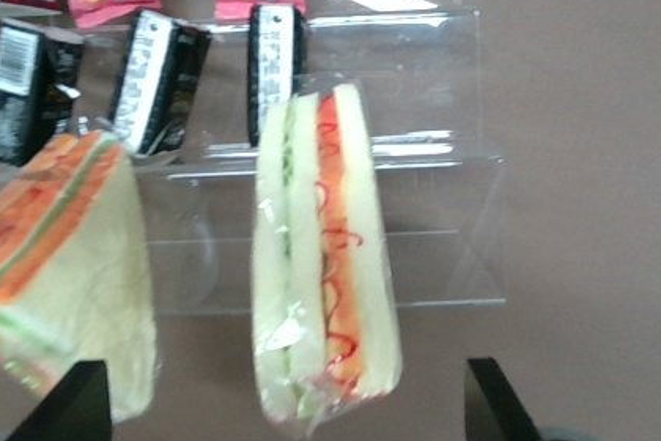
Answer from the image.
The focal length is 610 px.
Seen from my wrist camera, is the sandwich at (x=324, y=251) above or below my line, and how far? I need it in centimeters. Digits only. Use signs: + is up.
0.5

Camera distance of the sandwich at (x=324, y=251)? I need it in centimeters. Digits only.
23.8

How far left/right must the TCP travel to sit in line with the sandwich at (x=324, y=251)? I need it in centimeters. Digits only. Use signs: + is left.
-0.7

